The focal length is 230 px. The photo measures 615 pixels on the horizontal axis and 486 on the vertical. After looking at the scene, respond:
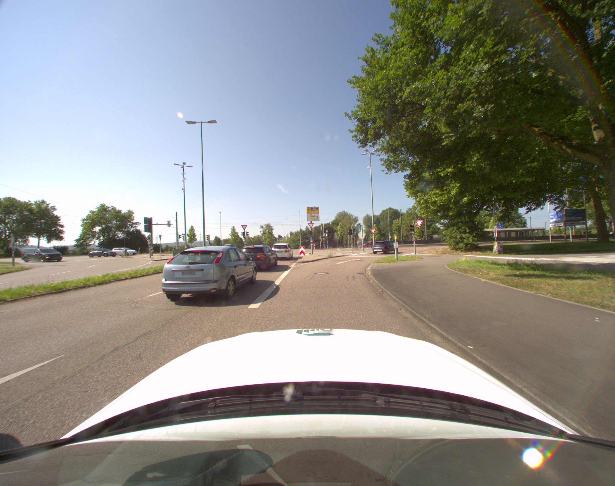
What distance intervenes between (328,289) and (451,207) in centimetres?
2293

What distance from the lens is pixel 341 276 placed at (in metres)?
10.1

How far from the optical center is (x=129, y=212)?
7094cm

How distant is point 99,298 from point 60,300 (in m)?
0.92

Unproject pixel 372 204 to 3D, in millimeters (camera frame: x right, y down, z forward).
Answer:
(8705, -5224, 32920)

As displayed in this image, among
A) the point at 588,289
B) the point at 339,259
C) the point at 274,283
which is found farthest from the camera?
the point at 339,259

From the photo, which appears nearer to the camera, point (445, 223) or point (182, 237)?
point (445, 223)

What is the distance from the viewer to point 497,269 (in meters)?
9.39

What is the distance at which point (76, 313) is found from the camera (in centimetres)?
529

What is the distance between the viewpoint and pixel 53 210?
68769 millimetres

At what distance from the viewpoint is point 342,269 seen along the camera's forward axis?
12843 millimetres

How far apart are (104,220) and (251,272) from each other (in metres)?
79.1

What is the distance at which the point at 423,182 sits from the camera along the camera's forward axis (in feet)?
35.4

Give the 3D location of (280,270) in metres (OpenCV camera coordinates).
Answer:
(-1.80, 1.64, 13.26)

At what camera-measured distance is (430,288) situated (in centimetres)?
643

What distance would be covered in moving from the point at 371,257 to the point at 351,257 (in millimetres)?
1984

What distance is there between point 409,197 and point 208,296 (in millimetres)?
10529

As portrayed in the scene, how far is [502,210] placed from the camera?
2608 cm

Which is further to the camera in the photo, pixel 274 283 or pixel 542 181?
pixel 542 181

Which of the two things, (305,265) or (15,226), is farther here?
(15,226)

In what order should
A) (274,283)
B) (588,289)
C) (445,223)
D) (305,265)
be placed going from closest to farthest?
1. (588,289)
2. (274,283)
3. (305,265)
4. (445,223)

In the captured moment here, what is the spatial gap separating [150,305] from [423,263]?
1300cm

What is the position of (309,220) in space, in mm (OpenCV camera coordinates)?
(-336, -2823, 30621)
